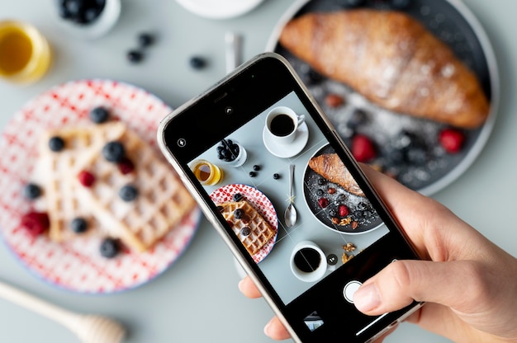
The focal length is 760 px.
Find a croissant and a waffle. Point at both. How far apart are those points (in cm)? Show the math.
Croissant: at (390, 63), depth ~ 59.5 cm
Waffle: at (148, 183), depth ~ 60.7 cm
Difference across the image ~ 21.4 cm
Depth difference = 60.7 - 59.5 = 1.2 cm
Total distance = sqrt(difference across the image**2 + depth difference**2) = sqrt(21.4**2 + 1.2**2) = 21.4 cm
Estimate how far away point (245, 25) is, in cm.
61.3
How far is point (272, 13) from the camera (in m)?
0.612
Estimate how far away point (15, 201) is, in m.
0.606
